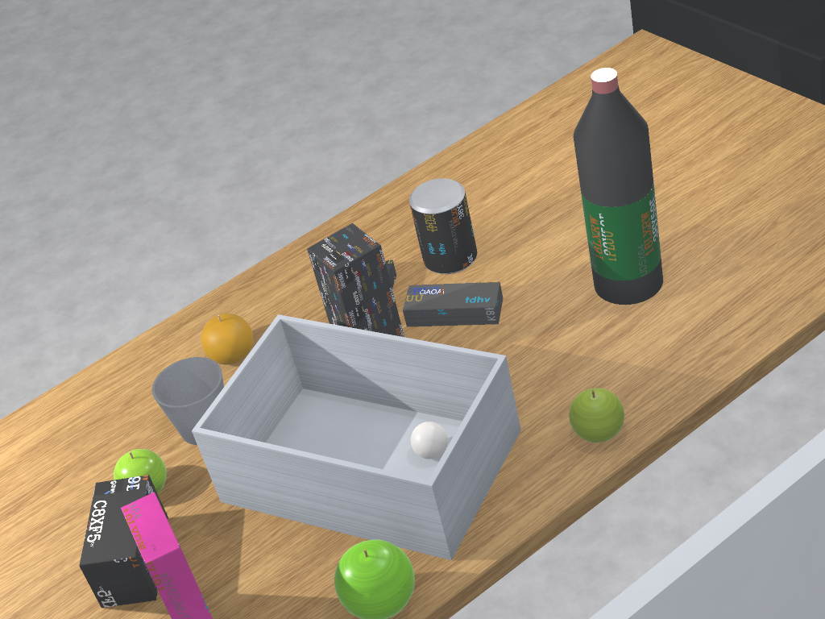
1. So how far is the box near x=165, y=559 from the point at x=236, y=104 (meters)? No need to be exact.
2.4 m
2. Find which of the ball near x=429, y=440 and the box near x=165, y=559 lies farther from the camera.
The ball
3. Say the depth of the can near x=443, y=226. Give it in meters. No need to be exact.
1.9 m
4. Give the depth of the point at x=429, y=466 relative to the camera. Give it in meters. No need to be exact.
1.7 m
